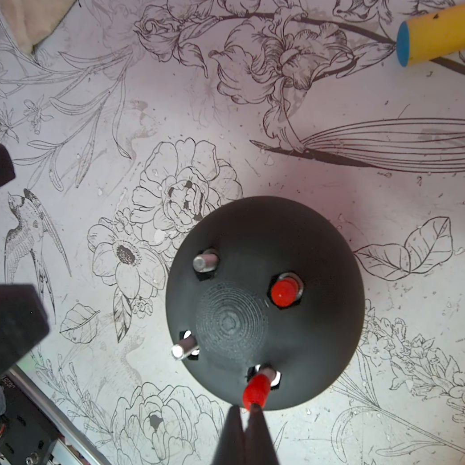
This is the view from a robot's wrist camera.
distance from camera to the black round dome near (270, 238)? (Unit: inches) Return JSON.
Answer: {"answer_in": 5.6}
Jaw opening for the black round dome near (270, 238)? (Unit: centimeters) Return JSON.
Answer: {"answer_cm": 10.2}
